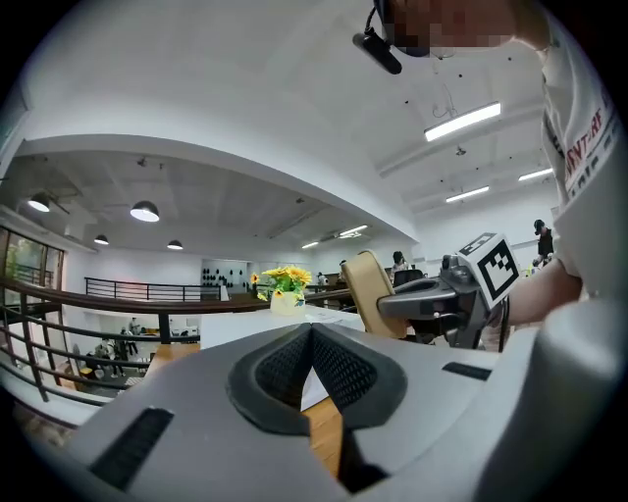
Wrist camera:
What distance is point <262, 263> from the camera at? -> about 5.79 meters
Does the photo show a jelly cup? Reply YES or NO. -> NO
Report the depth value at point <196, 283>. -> about 4.52 meters
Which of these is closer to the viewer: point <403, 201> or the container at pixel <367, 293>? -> the container at pixel <367, 293>
